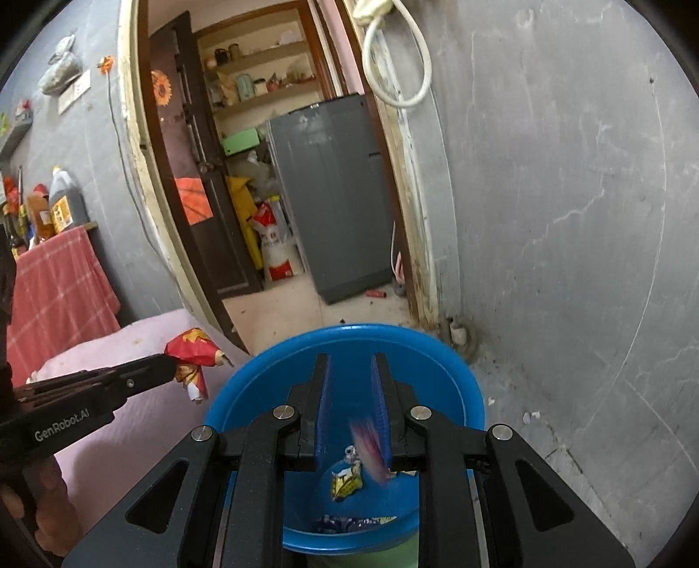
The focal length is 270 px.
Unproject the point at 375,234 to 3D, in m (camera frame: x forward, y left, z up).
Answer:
(1.131, -0.124, 0.243)

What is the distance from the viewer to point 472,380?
0.722ft

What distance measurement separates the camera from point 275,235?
1556 millimetres

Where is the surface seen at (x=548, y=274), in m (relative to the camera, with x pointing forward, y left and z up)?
(0.413, -0.393, 0.034)

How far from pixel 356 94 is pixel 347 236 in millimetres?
615

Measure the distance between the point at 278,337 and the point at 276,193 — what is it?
93.5 centimetres

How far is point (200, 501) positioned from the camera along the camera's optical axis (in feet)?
0.136

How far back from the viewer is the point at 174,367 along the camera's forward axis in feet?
0.471

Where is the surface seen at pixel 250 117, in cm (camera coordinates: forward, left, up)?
(155.7, 69.8, 125.8)

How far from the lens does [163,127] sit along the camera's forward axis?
1.067m

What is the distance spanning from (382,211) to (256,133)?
109.0cm

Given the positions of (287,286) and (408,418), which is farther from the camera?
(287,286)

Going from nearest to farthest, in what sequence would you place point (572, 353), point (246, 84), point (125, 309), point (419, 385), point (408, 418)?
point (408, 418)
point (419, 385)
point (572, 353)
point (125, 309)
point (246, 84)

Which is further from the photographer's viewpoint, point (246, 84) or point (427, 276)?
point (246, 84)

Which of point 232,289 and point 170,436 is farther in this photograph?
point 232,289

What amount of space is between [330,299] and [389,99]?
35.08 inches

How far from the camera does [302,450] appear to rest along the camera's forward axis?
0.064 m

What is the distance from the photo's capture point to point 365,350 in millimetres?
333

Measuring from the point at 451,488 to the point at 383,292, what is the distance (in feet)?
3.781

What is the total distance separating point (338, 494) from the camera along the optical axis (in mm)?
347

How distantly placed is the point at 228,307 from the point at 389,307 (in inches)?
37.89

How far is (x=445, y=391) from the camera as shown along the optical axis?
0.253 meters

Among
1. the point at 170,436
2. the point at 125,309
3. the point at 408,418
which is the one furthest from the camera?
the point at 125,309

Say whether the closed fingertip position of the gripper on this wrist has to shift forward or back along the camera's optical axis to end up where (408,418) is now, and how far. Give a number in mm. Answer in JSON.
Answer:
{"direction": "back", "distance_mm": 54}

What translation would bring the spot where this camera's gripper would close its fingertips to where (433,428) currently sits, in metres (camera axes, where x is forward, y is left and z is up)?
(-0.061, -0.024, -0.004)

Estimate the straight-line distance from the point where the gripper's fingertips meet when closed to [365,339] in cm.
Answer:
20.3

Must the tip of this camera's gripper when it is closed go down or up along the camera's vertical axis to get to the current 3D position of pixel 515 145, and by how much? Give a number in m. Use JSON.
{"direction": "up", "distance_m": 0.316}
